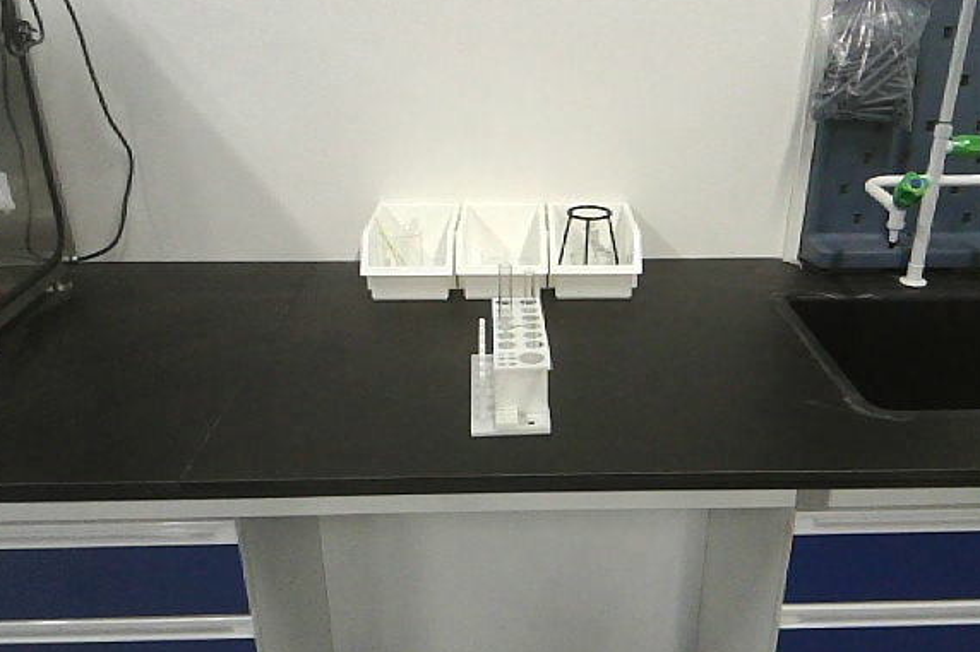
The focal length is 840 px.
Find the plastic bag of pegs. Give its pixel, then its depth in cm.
(876, 14), 144.5 cm
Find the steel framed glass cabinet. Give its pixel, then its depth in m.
(19, 165), 1.500 m
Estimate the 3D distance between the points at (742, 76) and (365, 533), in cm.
103.8
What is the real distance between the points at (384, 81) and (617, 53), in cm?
41.3
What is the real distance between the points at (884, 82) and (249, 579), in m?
1.268
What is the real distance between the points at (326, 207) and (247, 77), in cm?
25.9
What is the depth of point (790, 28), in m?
1.470
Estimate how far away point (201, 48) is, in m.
1.473
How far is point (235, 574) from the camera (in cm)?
104.5
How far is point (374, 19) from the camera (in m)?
1.452
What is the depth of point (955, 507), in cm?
102.2
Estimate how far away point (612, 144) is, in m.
1.537
